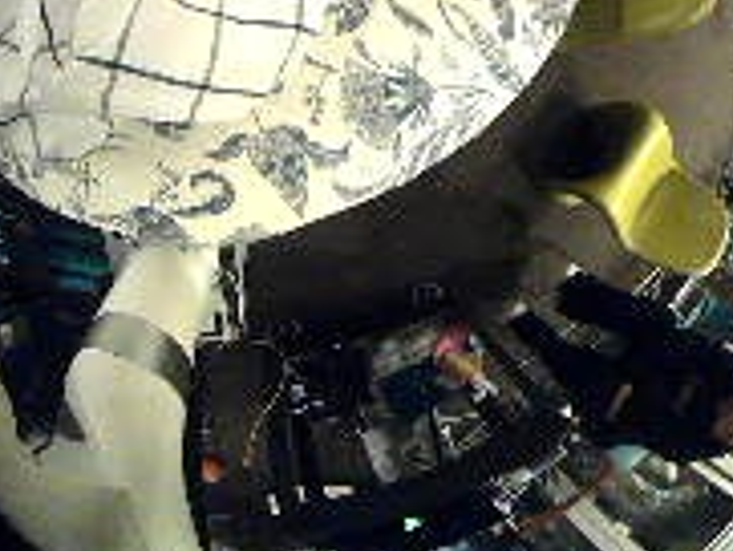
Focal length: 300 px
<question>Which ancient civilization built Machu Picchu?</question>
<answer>The Inca.</answer>
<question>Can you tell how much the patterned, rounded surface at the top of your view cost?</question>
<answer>No, I can't tell its price.</answer>
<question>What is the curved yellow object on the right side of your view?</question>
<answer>It looks like a yellow chair.</answer>
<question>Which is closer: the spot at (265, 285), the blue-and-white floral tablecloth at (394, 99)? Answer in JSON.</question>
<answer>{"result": "blue-and-white floral tablecloth at (394, 99)"}</answer>
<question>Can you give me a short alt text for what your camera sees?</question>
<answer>A tilted view of a bright rounded surface with dark floral and grid patterns, above a dark area cluttered with assorted items, with a yellow seat nearby.</answer>
